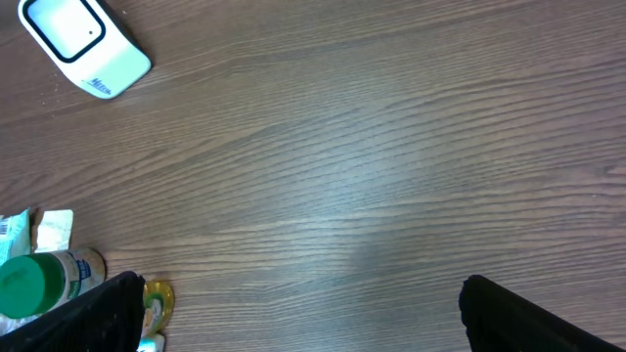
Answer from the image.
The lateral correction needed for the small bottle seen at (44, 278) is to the left.
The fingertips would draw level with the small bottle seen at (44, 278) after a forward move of 18.5 centimetres.
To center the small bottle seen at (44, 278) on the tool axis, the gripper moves 28.5 centimetres left and 16.9 centimetres down.
